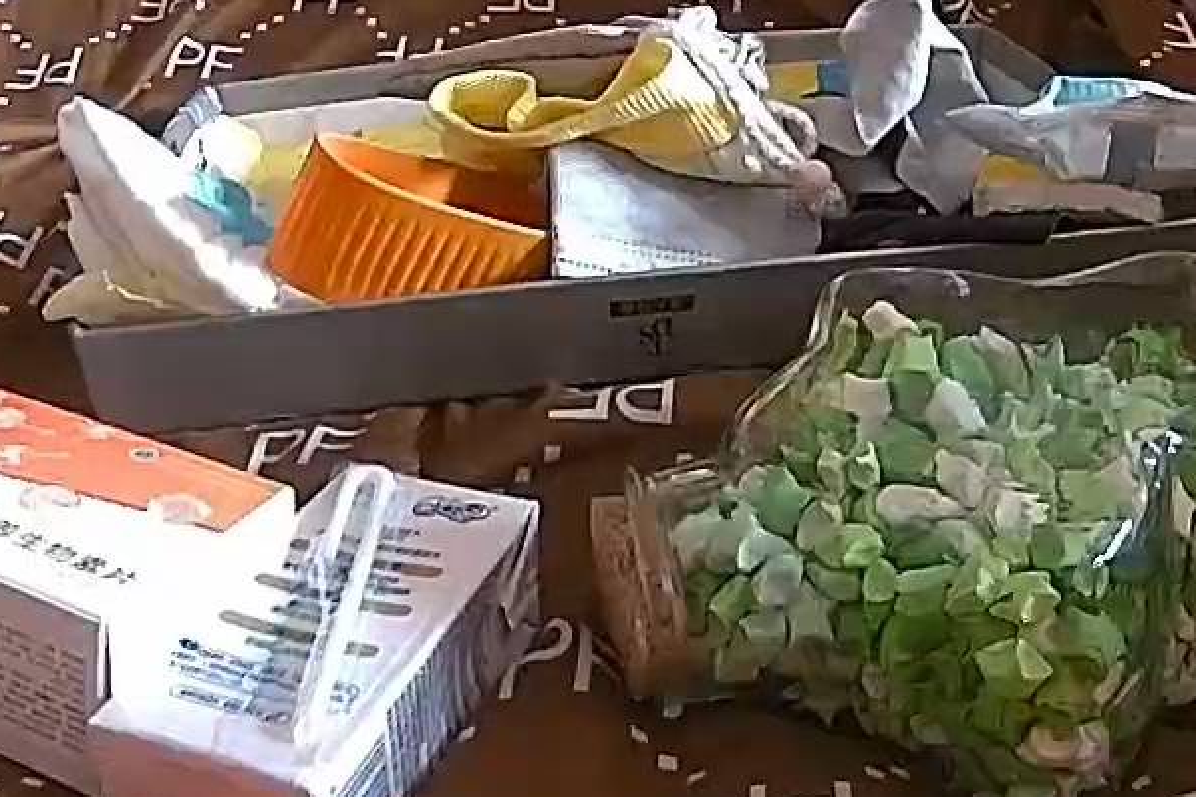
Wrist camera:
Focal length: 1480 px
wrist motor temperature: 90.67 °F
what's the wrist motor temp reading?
90.67 °F
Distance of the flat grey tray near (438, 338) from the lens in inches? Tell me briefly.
16.0 in or so.
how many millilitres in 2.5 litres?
2500 mL
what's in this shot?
A grey open box of mixed items, including a ribbed orange piece and something with a yellow knit cuff, sits on a brown PF-print cover with a clear jar of green and white paper stars and some white and orange cartons in front.
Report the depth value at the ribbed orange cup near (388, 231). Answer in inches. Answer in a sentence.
It's 15.4 in away.
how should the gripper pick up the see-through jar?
Grip it gently around the body and keep it steady, since it may be glass and could slip or crack.
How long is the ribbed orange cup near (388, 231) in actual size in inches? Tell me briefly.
Roughly 3.1 in at its longest.
